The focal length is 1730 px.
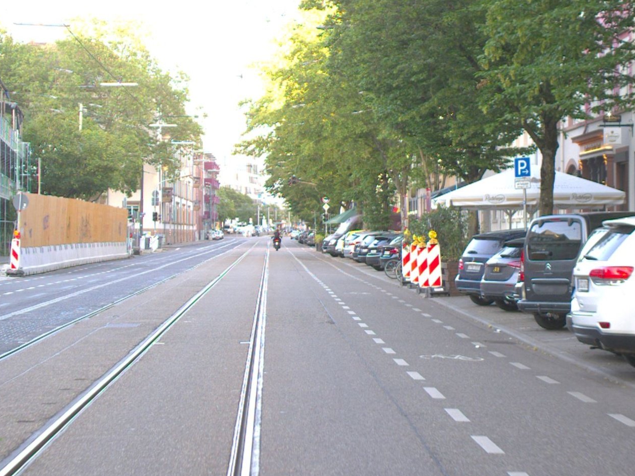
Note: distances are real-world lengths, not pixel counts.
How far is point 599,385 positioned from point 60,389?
223 inches

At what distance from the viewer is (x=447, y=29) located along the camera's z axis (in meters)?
38.6

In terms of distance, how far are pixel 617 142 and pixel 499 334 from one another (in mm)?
27210

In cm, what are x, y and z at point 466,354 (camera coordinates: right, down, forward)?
(190, 147, 2208)

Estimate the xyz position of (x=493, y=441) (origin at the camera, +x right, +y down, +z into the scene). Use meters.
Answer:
(1.29, 1.48, 12.75)

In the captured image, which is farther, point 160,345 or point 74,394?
point 160,345

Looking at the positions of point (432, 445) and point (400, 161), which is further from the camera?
point (400, 161)

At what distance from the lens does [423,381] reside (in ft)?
58.7

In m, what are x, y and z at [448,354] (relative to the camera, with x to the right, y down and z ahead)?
(1.64, 1.45, 21.80)

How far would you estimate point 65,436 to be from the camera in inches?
500

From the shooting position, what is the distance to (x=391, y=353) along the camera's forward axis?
2156 cm

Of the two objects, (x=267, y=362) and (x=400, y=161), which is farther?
(x=400, y=161)

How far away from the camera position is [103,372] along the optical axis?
1829 centimetres

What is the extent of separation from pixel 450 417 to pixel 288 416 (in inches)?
55.1

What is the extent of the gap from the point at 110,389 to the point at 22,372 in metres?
2.08

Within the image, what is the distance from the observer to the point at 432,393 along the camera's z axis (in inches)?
648

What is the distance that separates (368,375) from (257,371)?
1.20 meters

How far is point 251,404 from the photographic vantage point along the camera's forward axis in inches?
585

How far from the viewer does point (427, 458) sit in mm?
11625

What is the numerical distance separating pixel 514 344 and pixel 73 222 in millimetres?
48922

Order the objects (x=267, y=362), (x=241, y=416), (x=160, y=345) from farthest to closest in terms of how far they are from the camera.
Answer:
1. (x=160, y=345)
2. (x=267, y=362)
3. (x=241, y=416)

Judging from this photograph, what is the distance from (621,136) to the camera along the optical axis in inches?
1940

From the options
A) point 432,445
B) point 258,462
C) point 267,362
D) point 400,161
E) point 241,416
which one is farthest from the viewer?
point 400,161
